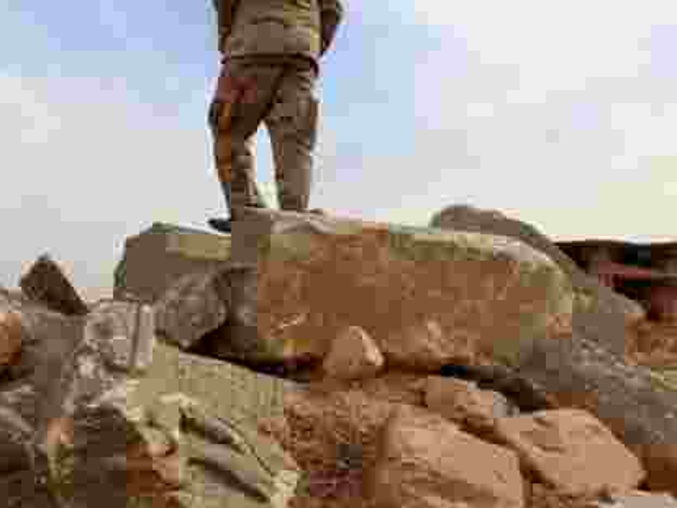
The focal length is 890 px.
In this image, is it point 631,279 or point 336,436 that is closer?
point 336,436

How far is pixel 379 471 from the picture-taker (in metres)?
2.08

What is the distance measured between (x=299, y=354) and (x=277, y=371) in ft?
0.30

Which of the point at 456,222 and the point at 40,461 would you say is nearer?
the point at 40,461

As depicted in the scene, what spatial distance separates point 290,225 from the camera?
9.01 ft

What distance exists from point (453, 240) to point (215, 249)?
1.60m

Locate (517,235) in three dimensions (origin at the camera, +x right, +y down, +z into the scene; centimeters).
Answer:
(107, -10, 573)

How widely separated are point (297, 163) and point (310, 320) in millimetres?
2345

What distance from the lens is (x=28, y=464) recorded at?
2.11 metres

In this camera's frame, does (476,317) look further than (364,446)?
Yes

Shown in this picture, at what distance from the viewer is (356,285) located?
9.29 ft

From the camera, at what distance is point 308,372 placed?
2817mm

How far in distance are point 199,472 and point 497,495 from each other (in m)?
0.66

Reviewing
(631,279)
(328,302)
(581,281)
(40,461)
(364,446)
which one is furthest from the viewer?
(631,279)

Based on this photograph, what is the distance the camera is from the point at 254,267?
8.98 feet

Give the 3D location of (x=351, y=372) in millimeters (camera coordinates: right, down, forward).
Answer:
(34, 357, 2678)

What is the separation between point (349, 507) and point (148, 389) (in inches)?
21.2

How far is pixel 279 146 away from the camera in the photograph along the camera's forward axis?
5018 mm

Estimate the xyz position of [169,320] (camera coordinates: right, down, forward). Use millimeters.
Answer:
(-520, 204, 2695)

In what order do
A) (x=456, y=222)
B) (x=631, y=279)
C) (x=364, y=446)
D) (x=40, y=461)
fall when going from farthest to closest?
(x=631, y=279), (x=456, y=222), (x=364, y=446), (x=40, y=461)

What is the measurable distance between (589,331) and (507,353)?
96cm

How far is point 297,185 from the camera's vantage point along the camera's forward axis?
16.4 feet

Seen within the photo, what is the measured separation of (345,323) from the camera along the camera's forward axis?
283 centimetres
